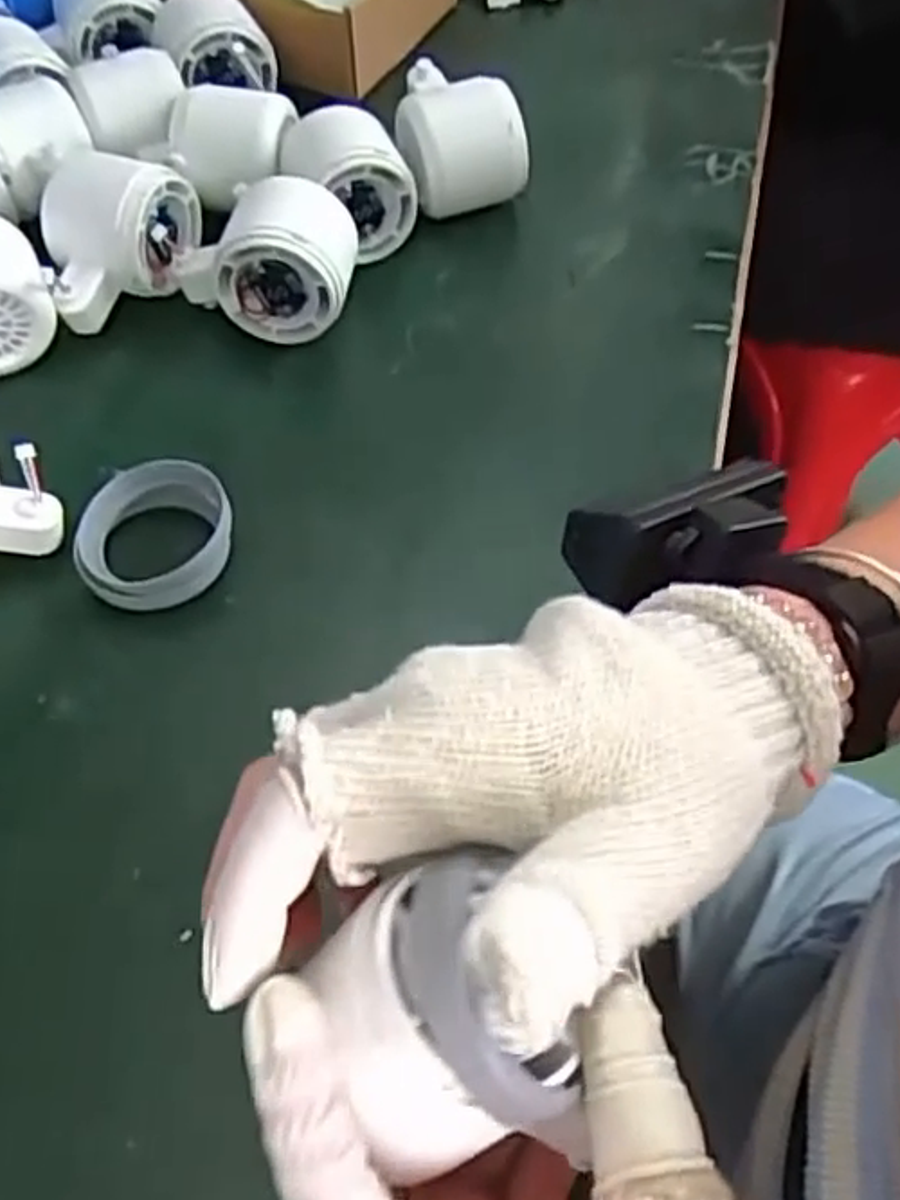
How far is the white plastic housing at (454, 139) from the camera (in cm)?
54.2
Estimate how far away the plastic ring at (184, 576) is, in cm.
41.8
